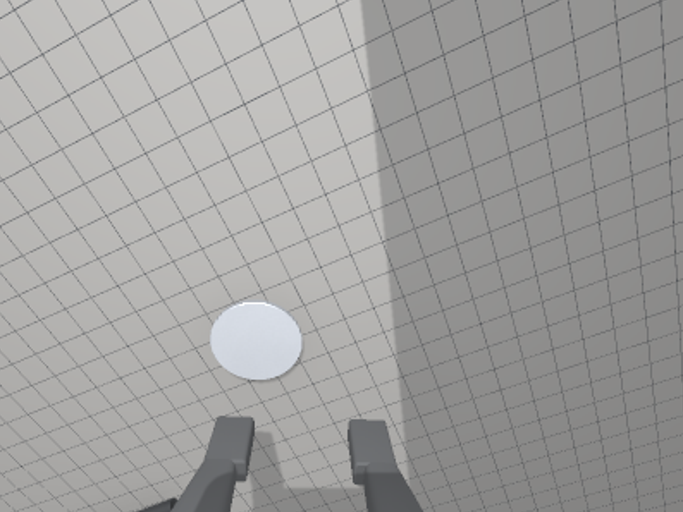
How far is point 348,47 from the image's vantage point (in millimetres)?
87

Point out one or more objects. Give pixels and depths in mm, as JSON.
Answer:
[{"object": "coin", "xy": [255, 339], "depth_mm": 108}]

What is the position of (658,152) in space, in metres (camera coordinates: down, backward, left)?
(-0.024, -0.102, -0.072)

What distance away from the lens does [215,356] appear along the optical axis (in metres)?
0.109

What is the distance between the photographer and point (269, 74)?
87 mm

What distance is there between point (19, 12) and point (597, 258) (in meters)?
0.144

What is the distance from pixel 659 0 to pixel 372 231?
0.073 meters

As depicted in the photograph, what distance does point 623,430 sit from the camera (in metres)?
0.135

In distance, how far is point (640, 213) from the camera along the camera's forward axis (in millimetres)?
107

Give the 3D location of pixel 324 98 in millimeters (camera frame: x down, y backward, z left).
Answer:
(-34, -90, 4)

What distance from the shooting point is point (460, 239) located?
0.344ft

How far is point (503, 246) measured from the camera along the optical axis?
10.7 cm

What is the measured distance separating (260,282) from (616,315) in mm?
99

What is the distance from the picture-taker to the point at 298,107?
90mm
